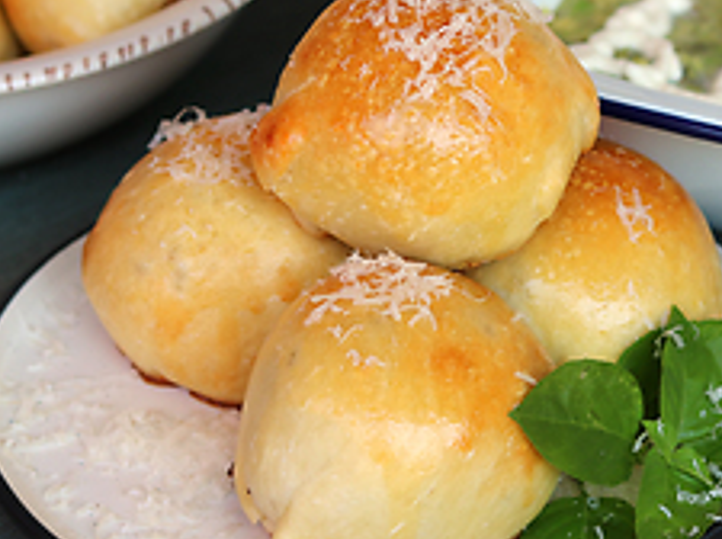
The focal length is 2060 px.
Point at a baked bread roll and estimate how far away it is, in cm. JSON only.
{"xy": [428, 120], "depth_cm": 44.0}
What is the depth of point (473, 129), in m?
0.44
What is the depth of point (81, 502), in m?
0.46
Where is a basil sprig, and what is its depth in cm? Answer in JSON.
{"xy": [665, 447], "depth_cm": 43.6}
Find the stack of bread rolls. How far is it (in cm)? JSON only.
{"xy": [399, 271], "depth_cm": 44.4}
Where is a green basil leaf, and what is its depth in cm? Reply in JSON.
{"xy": [694, 376], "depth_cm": 44.0}
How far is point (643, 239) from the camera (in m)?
0.47
